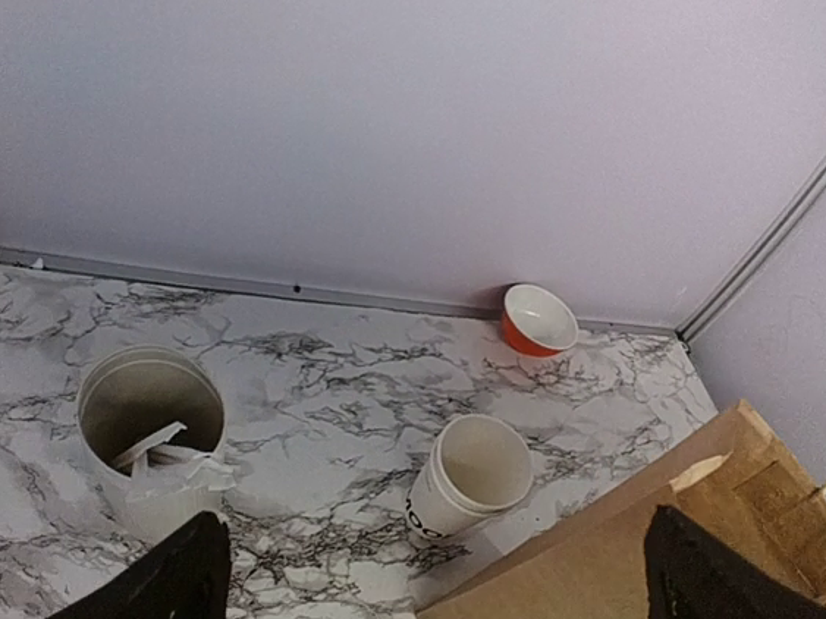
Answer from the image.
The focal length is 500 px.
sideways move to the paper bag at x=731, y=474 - right by 19.8 cm
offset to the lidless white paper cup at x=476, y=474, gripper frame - right by 3.8 cm, down by 24.5 cm and forward by 25.3 cm
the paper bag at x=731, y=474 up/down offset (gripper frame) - down by 14.0 cm
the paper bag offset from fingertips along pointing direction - 13.3 cm
